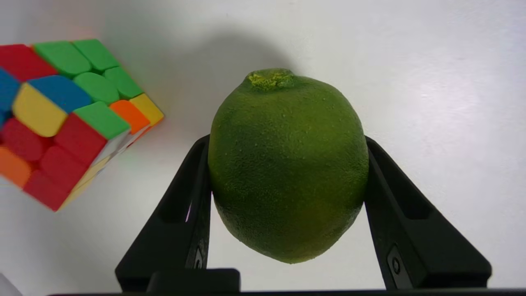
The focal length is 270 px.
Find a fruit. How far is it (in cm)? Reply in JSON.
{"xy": [289, 156], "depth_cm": 8.6}
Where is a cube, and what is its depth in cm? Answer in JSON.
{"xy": [79, 111], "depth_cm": 11.1}
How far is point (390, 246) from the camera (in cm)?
8.7
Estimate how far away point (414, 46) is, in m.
0.14
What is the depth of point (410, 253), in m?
0.07
